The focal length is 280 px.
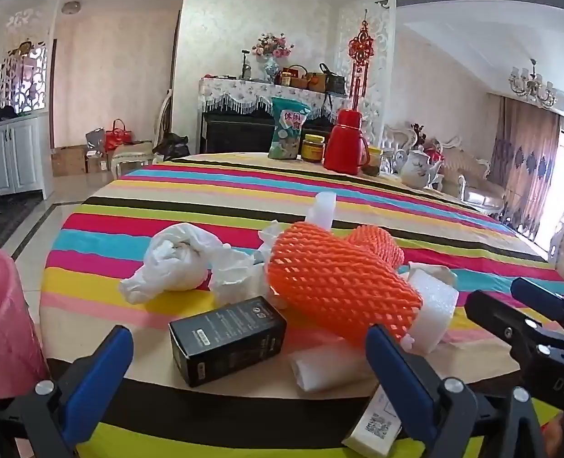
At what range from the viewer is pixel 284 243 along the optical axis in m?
0.212

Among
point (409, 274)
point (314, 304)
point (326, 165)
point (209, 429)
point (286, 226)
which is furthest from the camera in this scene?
point (326, 165)

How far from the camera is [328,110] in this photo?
2749 millimetres

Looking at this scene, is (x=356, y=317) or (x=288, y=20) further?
(x=288, y=20)

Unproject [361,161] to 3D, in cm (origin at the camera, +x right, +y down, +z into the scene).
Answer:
(29.7, -25.2, 99.2)

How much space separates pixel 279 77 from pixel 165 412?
114.52 inches

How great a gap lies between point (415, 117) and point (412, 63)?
2.785 feet

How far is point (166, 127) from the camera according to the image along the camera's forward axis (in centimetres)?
267.3

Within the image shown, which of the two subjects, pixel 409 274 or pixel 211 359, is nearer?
pixel 211 359

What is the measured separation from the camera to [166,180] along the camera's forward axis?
2.058 ft

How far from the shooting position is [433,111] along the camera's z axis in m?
3.720

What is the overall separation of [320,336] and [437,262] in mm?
310

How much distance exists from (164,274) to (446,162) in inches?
182.27

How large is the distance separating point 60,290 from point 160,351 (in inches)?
5.85

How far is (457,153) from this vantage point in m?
3.923

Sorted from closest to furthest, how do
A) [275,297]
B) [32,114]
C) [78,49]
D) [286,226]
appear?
[275,297] → [286,226] → [32,114] → [78,49]

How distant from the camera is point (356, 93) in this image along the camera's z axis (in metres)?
2.648

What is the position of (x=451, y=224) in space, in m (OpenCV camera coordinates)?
(0.471, -0.019, 0.674)

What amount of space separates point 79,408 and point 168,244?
0.211 m

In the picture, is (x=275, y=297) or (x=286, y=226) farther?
(x=286, y=226)

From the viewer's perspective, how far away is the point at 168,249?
0.249 metres

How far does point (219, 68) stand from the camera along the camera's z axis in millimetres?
2474

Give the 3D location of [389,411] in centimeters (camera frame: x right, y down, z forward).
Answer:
(8.3, 12.9, 16.1)
